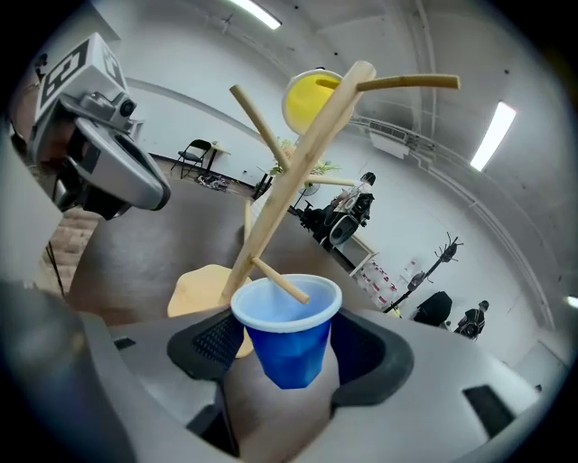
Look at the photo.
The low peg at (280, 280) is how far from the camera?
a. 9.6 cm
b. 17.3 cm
a
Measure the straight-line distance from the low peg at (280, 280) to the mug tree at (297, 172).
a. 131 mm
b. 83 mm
b
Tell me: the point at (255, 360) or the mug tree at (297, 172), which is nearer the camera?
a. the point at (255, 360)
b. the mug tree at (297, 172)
b
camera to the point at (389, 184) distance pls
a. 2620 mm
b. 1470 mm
a
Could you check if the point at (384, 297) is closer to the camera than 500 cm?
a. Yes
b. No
a
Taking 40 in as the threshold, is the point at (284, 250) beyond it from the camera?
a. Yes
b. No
b
